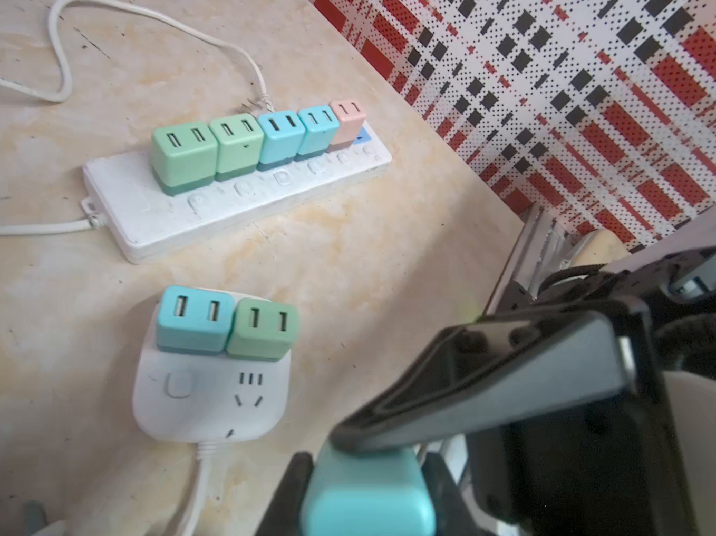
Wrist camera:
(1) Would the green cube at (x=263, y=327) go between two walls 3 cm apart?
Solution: No.
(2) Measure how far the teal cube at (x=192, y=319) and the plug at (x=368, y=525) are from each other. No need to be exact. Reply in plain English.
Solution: The teal cube at (x=192, y=319) and the plug sit about 17 cm from each other.
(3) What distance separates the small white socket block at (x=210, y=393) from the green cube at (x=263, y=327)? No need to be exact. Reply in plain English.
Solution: The distance of the small white socket block from the green cube at (x=263, y=327) is about 6 cm.
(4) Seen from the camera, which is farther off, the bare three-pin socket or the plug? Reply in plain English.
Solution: Given the bare three-pin socket and the plug, the farther one from the lens is the bare three-pin socket.
